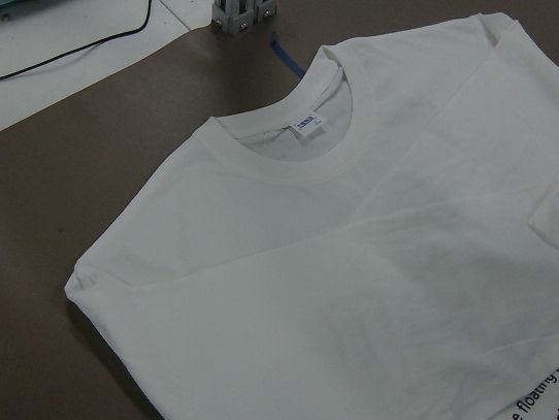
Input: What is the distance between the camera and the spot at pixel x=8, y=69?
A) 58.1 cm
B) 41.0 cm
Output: A)
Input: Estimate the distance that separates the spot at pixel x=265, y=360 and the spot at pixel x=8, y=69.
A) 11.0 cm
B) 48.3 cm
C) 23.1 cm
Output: B)
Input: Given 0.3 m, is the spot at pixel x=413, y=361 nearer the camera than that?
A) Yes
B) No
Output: B)
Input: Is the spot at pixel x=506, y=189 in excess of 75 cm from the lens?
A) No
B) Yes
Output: A)
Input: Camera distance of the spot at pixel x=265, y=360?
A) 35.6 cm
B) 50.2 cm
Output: A)
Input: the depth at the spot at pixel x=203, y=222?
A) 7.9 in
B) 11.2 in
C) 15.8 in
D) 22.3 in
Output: C)
